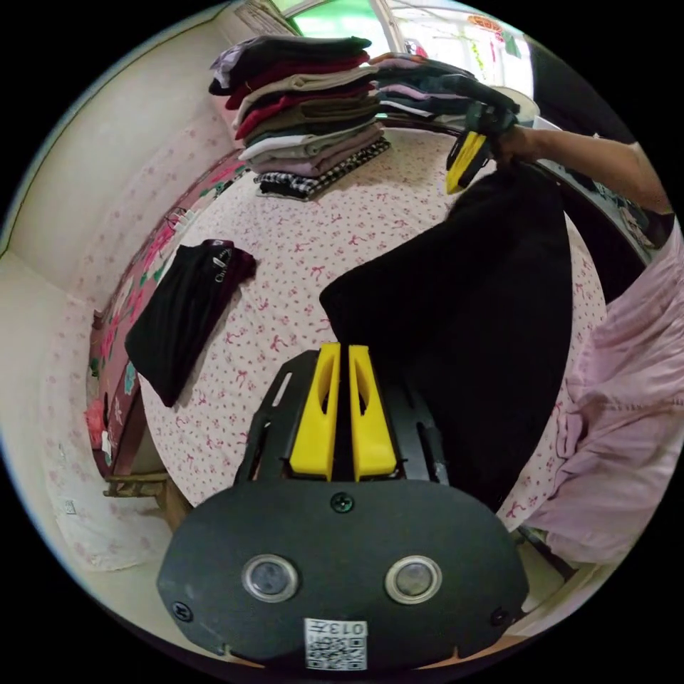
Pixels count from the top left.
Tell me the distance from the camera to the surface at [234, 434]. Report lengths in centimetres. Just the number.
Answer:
30.8
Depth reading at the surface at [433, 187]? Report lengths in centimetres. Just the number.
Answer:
35.4
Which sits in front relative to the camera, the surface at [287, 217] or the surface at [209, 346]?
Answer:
surface at [209, 346]
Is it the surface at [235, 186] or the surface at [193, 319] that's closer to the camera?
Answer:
surface at [193, 319]
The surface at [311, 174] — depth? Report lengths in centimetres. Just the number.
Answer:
38.8
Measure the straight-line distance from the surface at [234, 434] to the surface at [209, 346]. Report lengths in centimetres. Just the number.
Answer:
19.8
